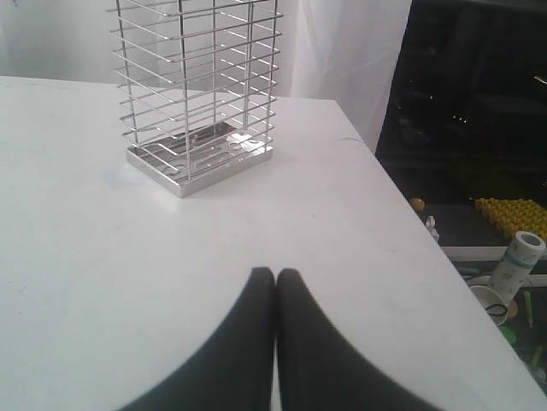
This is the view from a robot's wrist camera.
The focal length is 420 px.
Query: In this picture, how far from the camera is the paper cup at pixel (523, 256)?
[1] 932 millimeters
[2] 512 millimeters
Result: 2
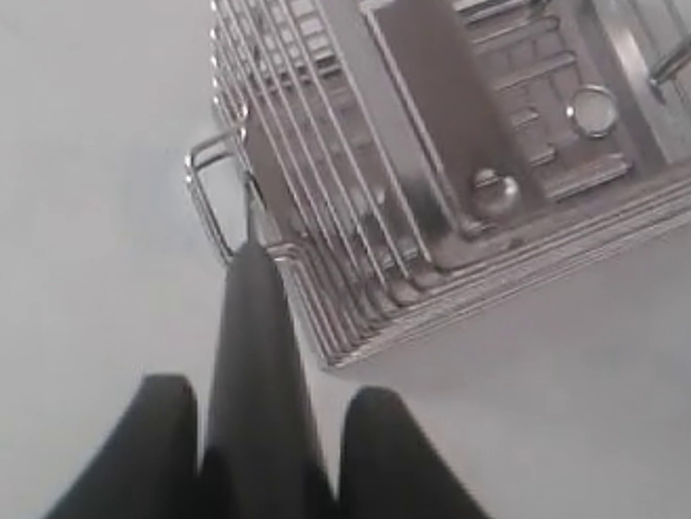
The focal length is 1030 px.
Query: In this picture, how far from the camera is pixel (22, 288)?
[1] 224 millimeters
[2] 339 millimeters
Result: 2
